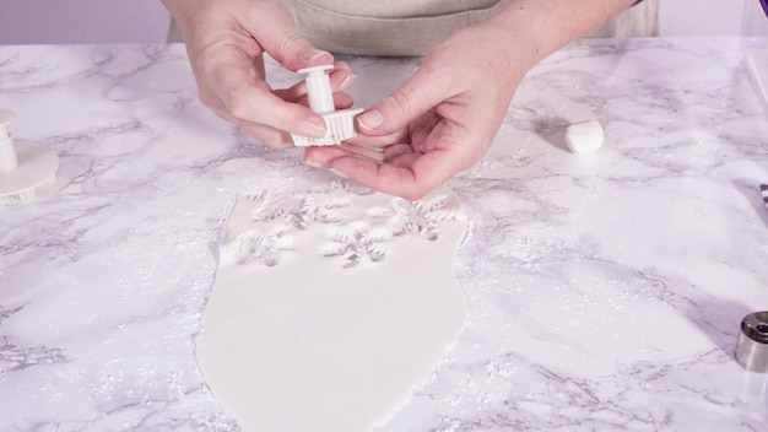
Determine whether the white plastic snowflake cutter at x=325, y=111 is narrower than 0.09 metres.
yes

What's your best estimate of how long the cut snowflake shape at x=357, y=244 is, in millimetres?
about 41 millimetres

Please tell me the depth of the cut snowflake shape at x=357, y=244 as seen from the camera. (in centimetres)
about 87.9 centimetres

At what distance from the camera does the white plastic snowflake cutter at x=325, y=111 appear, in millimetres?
about 869 millimetres

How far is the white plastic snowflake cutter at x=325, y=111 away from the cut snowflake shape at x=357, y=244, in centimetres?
about 8.5 centimetres

